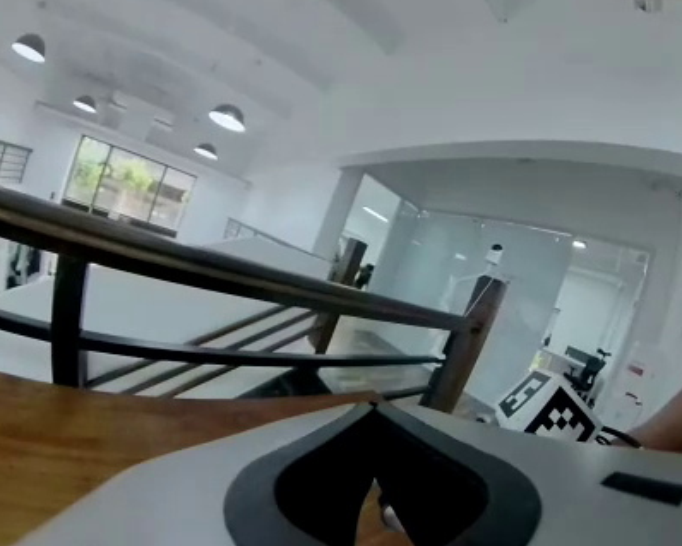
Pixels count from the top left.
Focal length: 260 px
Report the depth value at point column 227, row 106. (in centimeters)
Somewhere near 312.5 centimeters.
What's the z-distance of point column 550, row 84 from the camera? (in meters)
That's 1.144 meters.
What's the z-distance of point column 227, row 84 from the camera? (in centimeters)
Looks like 419.7 centimeters.
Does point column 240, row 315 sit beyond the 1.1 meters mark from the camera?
Yes
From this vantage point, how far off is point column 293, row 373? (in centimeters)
239.0 centimeters or so.
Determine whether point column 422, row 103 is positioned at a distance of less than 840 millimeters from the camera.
No
